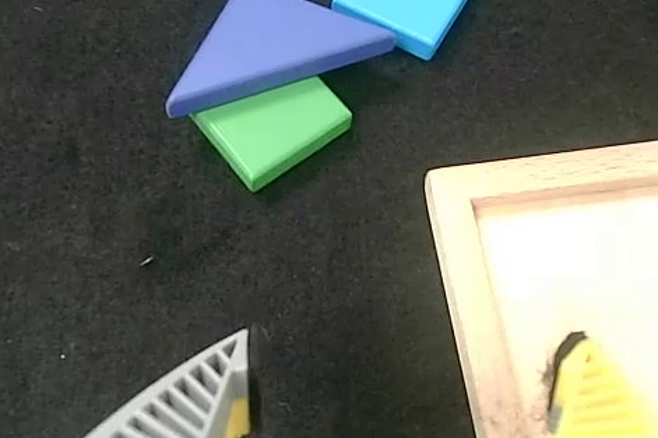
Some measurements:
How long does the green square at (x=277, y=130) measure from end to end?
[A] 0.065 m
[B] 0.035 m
B
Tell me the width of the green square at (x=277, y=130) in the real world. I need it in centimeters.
2.2 cm
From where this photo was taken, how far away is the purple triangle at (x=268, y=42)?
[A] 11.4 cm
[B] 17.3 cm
B
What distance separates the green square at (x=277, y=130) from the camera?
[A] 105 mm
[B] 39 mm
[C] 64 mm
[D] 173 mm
D
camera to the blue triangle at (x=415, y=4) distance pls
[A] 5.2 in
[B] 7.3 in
B
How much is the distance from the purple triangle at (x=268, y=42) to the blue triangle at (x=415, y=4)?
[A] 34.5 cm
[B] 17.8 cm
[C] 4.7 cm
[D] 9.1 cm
C
